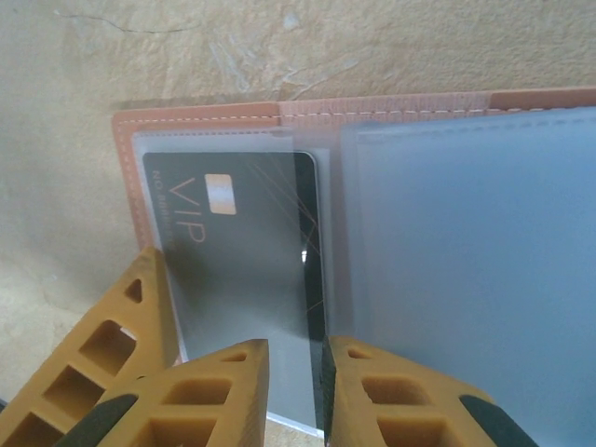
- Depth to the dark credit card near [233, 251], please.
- Roughly 10.2 centimetres.
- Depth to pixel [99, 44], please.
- Roughly 10.7 centimetres.
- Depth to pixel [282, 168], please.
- Roughly 8.8 centimetres.
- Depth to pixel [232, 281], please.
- Roughly 10.5 centimetres.
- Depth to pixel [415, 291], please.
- Roughly 8.5 centimetres.
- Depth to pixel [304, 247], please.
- Roughly 9.3 centimetres.
